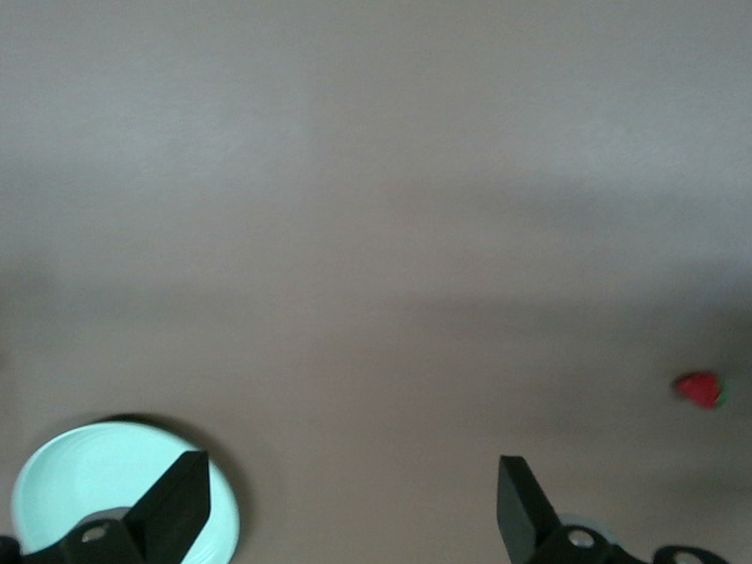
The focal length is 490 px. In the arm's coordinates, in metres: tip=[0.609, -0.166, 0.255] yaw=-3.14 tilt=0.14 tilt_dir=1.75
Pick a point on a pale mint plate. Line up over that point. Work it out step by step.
Pale mint plate: at (96, 468)
Spot straight below the gripper: (365, 302)
Error right in the picture ≈ -0.255 m
Error up in the picture ≈ -0.155 m
Picture right, in the arm's axes = (cos(yaw), sin(yaw)) = (cos(-3.14), sin(-3.14)) = (-1.000, -0.002)
Picture up, in the arm's axes = (-sin(yaw), cos(yaw)) = (0.002, -1.000)
Move = error right * picture right + error up * picture up = -0.255 * (-1.000, -0.002) + (-0.155) * (0.002, -1.000) = (0.255, 0.156) m
Target = tip + move = (0.609, -0.166) + (0.255, 0.156) = (0.864, -0.010) m
Distance to move = sqrt(0.255^2 + 0.156^2) = 0.299 m
Lined up before moving (within 0.02 m)? 0.299 >= 0.02, so no
